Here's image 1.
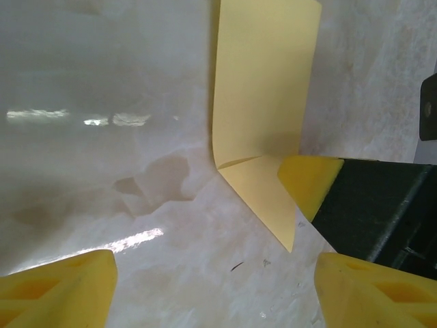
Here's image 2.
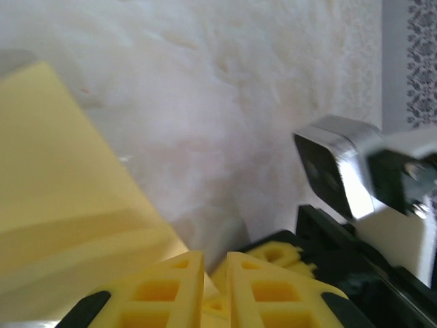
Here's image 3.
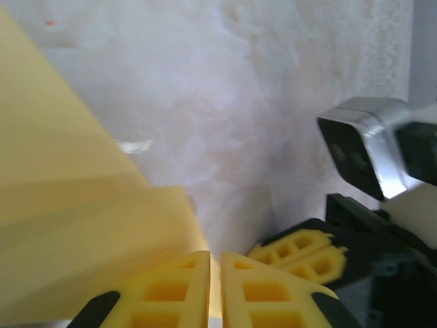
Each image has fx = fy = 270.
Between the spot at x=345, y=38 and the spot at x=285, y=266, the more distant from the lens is the spot at x=345, y=38.
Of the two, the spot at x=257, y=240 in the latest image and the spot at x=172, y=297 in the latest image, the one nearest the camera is the spot at x=172, y=297 in the latest image.
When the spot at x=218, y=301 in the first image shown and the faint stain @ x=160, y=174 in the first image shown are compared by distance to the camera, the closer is the faint stain @ x=160, y=174 in the first image shown.
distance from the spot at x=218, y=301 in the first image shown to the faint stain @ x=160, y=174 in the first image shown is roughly eleven centimetres
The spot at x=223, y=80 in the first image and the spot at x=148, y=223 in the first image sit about eight centimetres from each other.
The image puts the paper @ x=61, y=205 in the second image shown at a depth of ten centimetres.
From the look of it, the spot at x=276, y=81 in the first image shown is eighteen centimetres from the camera.
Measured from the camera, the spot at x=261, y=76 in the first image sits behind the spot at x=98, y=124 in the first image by six centimetres.
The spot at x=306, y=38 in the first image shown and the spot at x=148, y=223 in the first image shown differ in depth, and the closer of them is the spot at x=148, y=223 in the first image shown.
